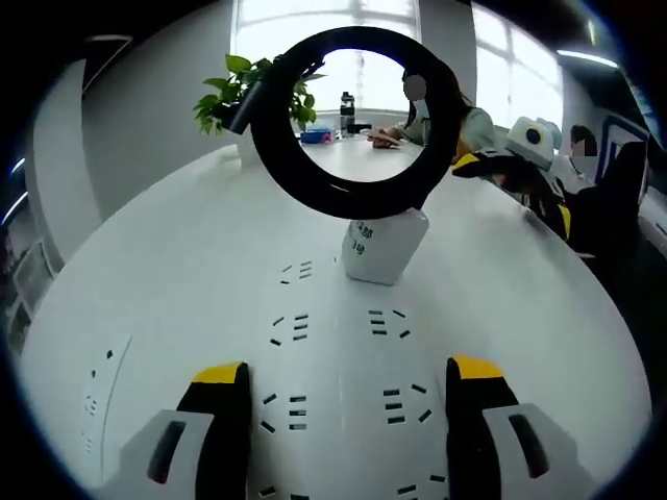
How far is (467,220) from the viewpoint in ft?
0.897

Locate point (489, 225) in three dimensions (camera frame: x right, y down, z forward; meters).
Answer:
(0.211, -0.051, 0.265)

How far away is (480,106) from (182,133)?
3119 millimetres

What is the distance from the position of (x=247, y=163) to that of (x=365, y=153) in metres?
0.356

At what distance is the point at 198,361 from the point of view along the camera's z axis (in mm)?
122

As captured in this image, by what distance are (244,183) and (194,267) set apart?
0.275 m

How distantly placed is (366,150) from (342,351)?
0.677 m

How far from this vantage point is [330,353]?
98mm

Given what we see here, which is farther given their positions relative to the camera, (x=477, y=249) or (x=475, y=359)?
(x=477, y=249)

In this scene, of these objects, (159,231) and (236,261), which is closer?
(236,261)

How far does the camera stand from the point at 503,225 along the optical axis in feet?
0.876

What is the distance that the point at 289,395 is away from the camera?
8.2cm

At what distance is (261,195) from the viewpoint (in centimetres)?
35.4

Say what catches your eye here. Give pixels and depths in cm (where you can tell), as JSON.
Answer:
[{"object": "white charger", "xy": [384, 248], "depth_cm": 12.7}, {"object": "windows", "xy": [354, 14]}, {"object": "power strip", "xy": [339, 391], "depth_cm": 8.3}]

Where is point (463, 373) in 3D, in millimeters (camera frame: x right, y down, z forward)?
(52, 49, 77)

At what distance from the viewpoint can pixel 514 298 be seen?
0.160 meters

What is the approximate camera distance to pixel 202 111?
445mm

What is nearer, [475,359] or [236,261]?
[475,359]
